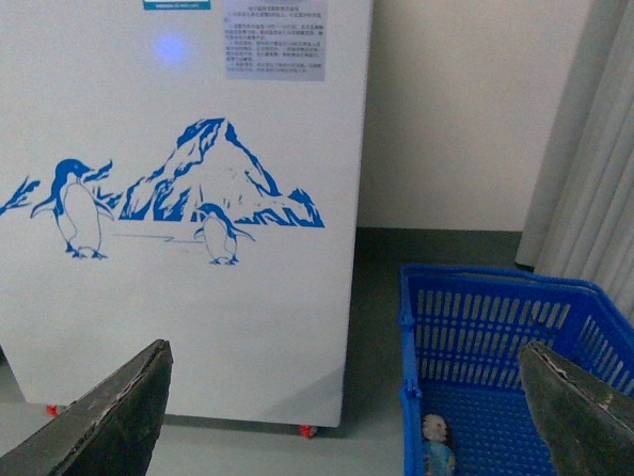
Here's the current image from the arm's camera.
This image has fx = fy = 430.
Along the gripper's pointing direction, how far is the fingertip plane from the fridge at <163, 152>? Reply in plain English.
Projected onto the approach axis, the distance from the fingertips to the fridge at <163, 152> comes to 39.6 cm.
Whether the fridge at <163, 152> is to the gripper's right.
no
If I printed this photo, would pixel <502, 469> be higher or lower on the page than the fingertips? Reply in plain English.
Pixel <502, 469> is lower in the photo.
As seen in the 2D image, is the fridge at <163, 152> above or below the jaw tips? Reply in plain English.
In the 2D image, the fridge at <163, 152> is above the jaw tips.
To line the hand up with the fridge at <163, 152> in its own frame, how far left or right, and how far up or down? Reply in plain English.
To line the gripper up with the fridge at <163, 152> in its own frame, it should move 17.0 cm left and 6.2 cm down.
